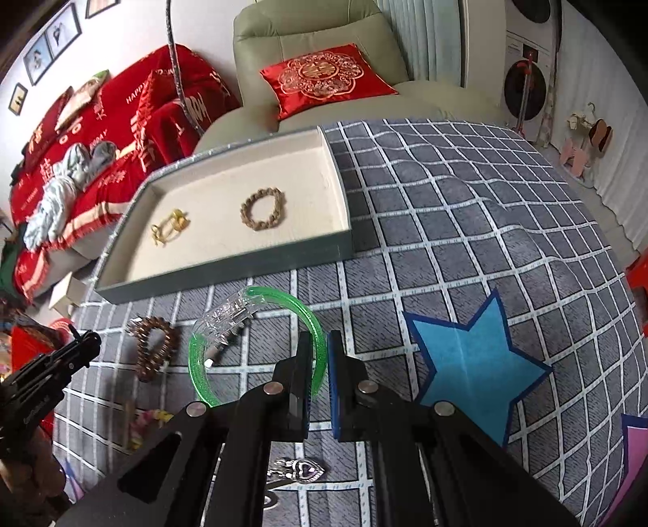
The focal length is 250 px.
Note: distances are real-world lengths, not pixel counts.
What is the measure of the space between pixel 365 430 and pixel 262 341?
0.13 meters

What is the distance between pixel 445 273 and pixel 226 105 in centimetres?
144.7

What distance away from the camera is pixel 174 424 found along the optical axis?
5.2cm

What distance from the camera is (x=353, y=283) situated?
193mm

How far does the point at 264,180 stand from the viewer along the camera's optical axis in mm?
291

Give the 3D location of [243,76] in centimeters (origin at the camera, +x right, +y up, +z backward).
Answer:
(-33.6, 90.9, -82.2)

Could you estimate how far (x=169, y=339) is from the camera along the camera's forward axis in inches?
7.21

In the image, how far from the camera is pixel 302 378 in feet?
0.26

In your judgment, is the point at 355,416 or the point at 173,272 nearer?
the point at 355,416

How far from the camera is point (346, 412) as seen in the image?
0.07 meters

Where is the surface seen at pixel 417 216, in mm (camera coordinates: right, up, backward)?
(96, 58, -220)

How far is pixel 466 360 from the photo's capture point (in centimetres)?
14.3

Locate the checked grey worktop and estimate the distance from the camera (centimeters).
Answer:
(466,243), 19.4 centimeters

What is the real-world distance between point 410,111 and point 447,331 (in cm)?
66.0

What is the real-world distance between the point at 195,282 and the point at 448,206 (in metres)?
0.26

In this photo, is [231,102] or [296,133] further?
[231,102]

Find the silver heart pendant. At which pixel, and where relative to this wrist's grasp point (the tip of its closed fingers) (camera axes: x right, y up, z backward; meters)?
[302,470], offset (-0.011, -0.085, 0.007)

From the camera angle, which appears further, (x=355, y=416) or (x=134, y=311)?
(x=134, y=311)

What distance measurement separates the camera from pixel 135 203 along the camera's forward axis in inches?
11.32

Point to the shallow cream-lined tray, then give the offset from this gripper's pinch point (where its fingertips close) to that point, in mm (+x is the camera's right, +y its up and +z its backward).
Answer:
(228, 260), offset (-71, 49, -59)

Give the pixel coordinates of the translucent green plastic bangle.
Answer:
(259,345)
